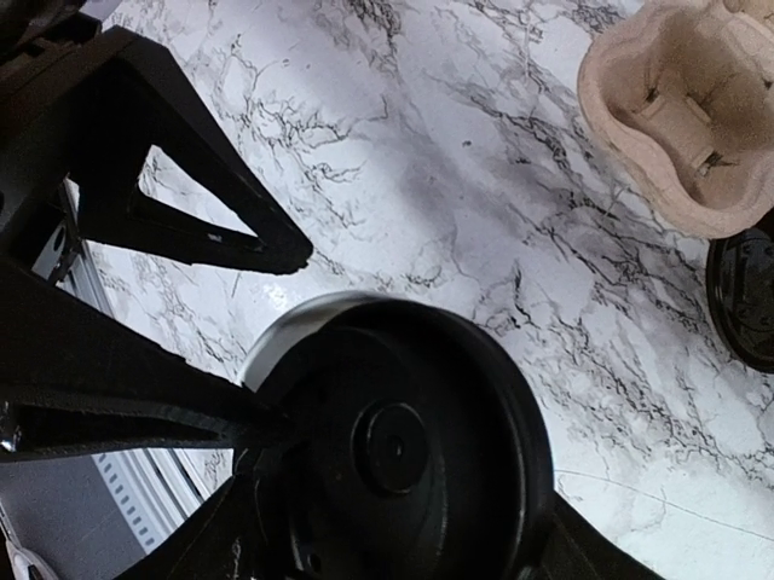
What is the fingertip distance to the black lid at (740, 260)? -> 20.9 cm
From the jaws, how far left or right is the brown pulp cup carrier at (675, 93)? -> 15.7 cm to the right
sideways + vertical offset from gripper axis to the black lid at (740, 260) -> 18.8 cm to the right, 3.0 cm up
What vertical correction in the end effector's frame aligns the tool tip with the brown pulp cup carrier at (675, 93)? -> 10.7 cm up
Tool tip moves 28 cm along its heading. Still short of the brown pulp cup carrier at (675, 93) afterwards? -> Nope
